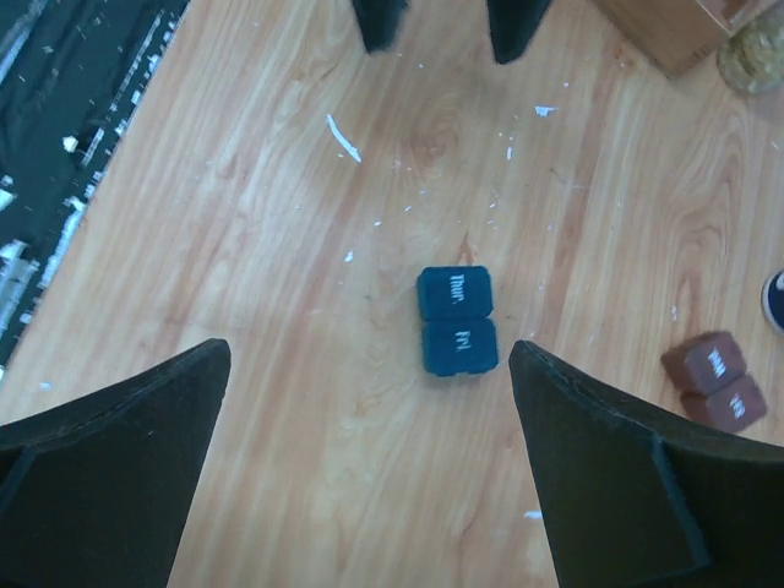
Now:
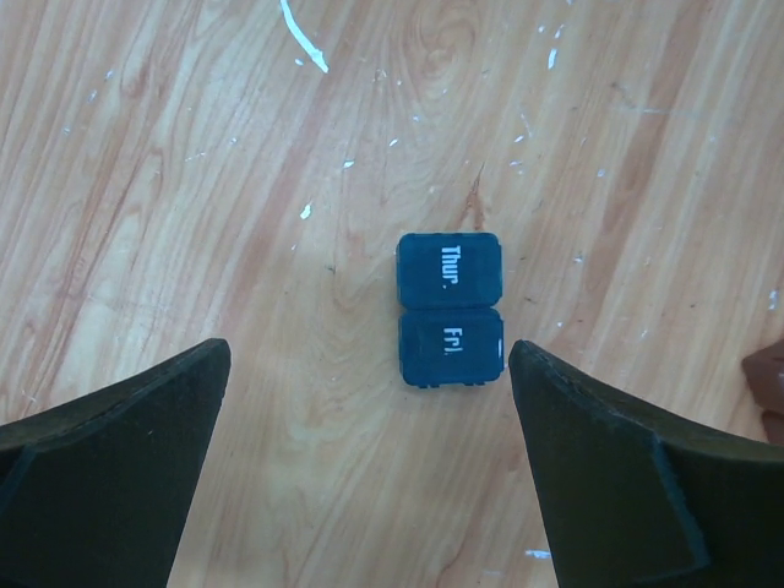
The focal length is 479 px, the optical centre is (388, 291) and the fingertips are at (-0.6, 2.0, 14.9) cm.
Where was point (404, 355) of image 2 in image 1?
[428, 354]
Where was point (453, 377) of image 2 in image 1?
[465, 367]
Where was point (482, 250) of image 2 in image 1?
[477, 277]
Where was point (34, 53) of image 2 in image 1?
[157, 149]
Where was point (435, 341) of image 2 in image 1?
[449, 342]
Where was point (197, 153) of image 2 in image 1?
[271, 217]
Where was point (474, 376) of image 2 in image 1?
[480, 366]
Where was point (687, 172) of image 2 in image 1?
[606, 226]
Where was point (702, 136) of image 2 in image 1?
[612, 203]
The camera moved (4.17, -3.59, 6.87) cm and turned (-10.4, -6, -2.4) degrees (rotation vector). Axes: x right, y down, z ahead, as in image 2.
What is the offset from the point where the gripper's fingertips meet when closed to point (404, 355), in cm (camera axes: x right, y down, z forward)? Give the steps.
Same point in image 1: (428, 354)
Lens distortion: small
With the camera's turn undone = (428, 354) rotated by (10.4, 6, 2.4) degrees = (478, 270)
Shift in y = 270 - 355 = -85 px
Pixels from centre = 270 - 291 = -21 px
Depth = (focal length * move down - pixels from centre * move ahead) / shift = (479 * (-3.59) - (-21) * 6.87) / (-85) = (-1719.61 - (-144.27)) / (-85) = -1575.34 / (-85) = 18.5 cm
Right of the camera = (x - centre x) * depth / focal length = (404 - 388) * 18.5 / 479 = 0.6 cm
Down from the camera = (y - centre y) * depth / focal length = (355 - 291) * 18.5 / 479 = 2.5 cm
From the fingertips = (right, down, depth) - fingertips = (0.6, 2.5, 18.5) - (-0.6, 2.0, 14.9) = (1.2, 0.5, 3.6) cm
Between the fingers? no
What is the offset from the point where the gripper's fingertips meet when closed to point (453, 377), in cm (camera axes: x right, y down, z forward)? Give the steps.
Same point in image 1: (465, 367)
Lens distortion: small
With the camera's turn undone = (465, 367) rotated by (10.4, 6, 2.4) degrees = (515, 284)
Shift in y = 284 - 377 = -93 px
Pixels from centre = 284 - 291 = -7 px
Depth = (focal length * move down - pixels from centre * move ahead) / shift = (479 * (-3.59) - (-7) * 6.87) / (-93) = (-1719.61 - (-48.09)) / (-93) = -1671.52 / (-93) = 18.0 cm
Right of the camera = (x - centre x) * depth / focal length = (453 - 388) * 18.0 / 479 = 2.4 cm
Down from the camera = (y - centre y) * depth / focal length = (377 - 291) * 18.0 / 479 = 3.2 cm
From the fingertips = (right, down, depth) - fingertips = (2.4, 3.2, 18.0) - (-0.6, 2.0, 14.9) = (3.0, 1.2, 3.1) cm
Between the fingers? no
